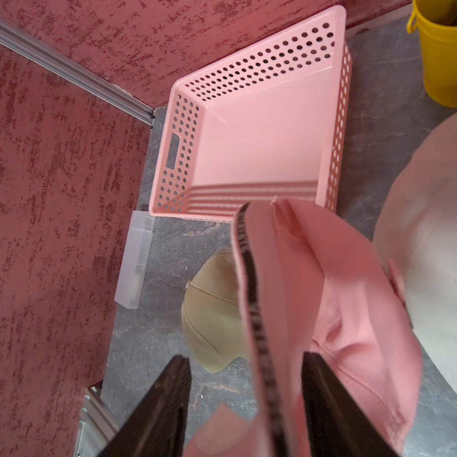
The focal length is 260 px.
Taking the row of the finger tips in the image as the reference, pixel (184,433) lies below it.
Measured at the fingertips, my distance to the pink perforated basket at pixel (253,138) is 40.9 centimetres.
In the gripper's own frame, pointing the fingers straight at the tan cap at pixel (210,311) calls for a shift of 4.4 centimetres to the left and 15.7 centimetres down.
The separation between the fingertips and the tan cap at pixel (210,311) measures 24.8 centimetres.
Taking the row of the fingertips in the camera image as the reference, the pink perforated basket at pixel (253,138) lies above it.
